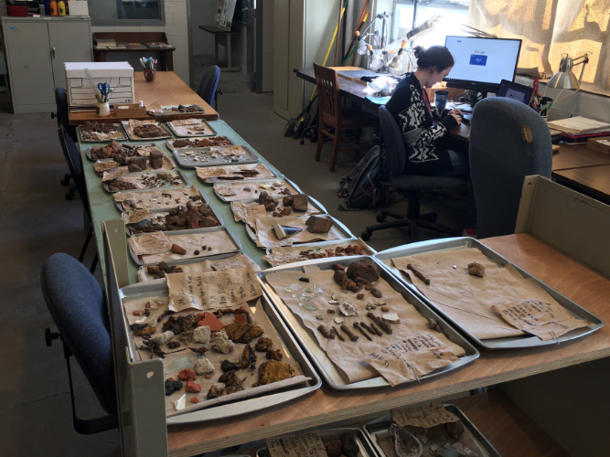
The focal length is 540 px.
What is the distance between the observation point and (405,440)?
4.79 ft

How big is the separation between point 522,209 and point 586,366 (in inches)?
19.7

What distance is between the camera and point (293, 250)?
5.77ft

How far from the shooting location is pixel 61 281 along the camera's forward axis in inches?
54.1

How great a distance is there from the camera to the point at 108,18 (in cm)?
711

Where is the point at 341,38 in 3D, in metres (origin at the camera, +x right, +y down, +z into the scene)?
(0.40, -2.08, 5.92)

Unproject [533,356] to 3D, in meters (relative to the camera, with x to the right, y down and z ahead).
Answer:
(0.51, 0.28, 1.21)

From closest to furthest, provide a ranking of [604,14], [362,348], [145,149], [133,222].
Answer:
1. [362,348]
2. [133,222]
3. [145,149]
4. [604,14]

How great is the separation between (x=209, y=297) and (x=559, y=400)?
1123mm

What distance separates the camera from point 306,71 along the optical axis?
546cm

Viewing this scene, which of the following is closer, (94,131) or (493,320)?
(493,320)

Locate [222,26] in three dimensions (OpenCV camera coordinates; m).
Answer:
(-1.40, -3.42, 9.13)

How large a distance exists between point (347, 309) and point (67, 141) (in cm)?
205

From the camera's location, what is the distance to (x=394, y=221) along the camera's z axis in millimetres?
3702

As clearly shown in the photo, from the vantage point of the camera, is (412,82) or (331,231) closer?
(331,231)

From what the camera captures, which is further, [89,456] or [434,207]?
[434,207]

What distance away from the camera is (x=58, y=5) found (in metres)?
6.36

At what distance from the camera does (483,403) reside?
184 cm

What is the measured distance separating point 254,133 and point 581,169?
409 centimetres

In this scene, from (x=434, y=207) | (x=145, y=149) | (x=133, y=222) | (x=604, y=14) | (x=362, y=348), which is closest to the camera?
(x=362, y=348)

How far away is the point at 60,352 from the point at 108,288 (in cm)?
151

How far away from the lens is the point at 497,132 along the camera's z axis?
7.95ft

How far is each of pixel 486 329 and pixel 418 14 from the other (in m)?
4.49
